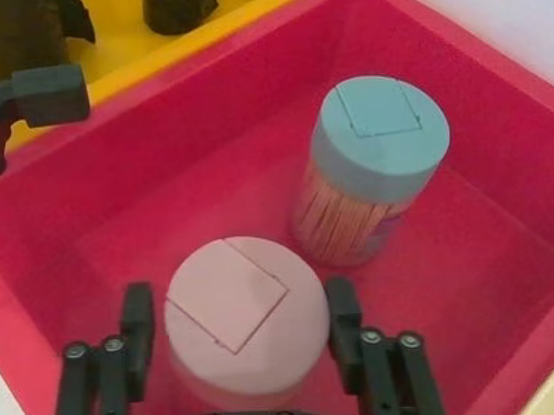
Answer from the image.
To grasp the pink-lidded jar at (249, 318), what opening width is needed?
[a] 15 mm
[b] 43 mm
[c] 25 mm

[b] 43 mm

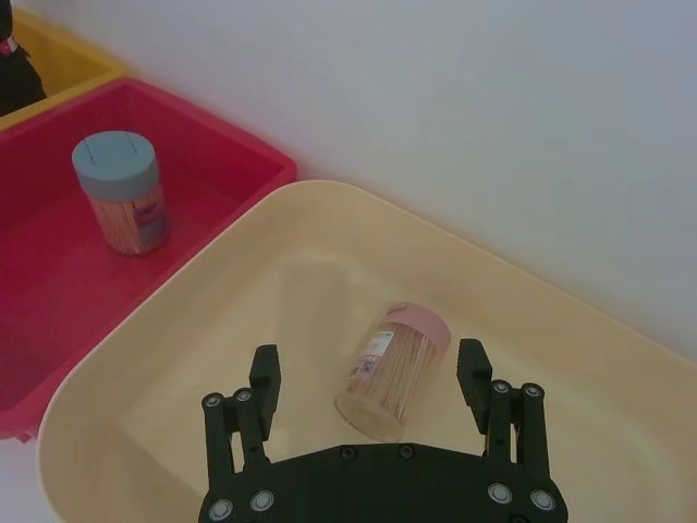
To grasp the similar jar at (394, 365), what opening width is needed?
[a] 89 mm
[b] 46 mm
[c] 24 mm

[b] 46 mm

